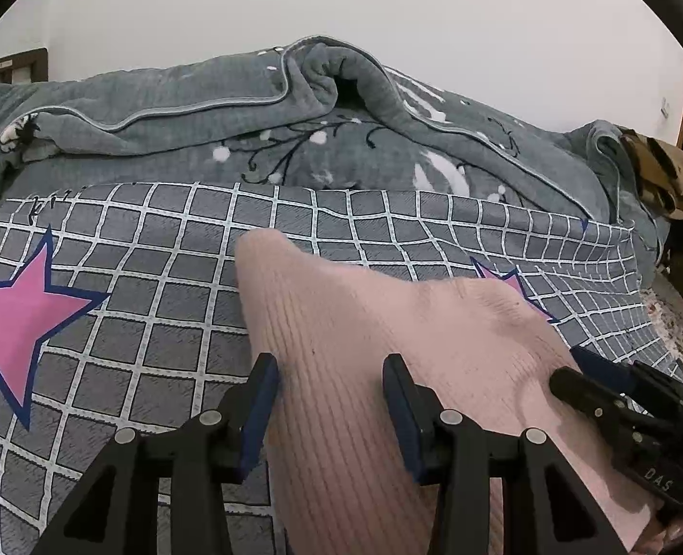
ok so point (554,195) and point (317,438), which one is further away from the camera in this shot Point (554,195)
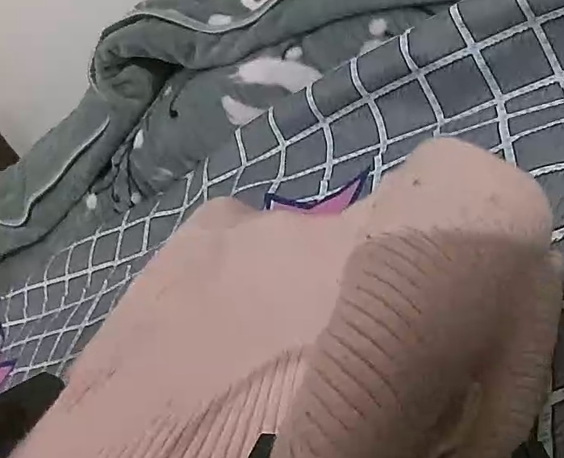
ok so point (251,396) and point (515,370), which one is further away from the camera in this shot Point (251,396)
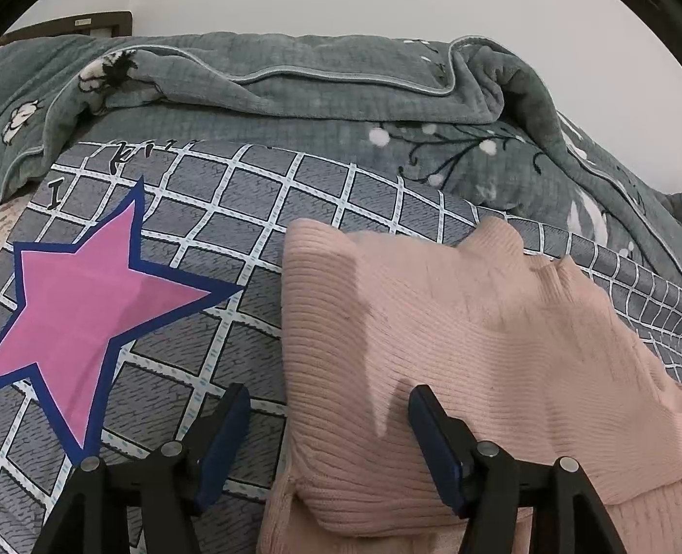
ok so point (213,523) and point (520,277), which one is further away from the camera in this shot Point (520,277)
